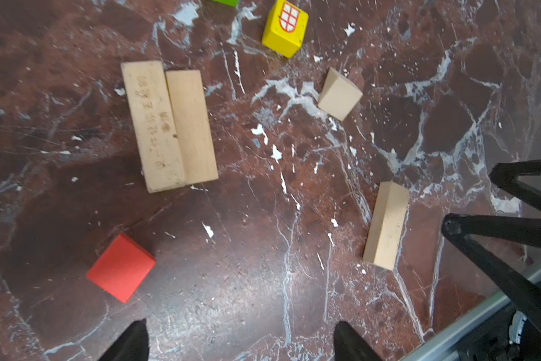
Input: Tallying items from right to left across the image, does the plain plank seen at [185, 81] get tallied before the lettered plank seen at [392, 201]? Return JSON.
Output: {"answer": "no"}
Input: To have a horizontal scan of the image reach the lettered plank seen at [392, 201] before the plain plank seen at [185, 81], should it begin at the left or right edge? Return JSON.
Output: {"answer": "right"}
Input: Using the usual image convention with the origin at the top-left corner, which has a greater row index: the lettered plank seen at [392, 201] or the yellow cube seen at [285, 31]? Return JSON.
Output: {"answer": "the lettered plank"}
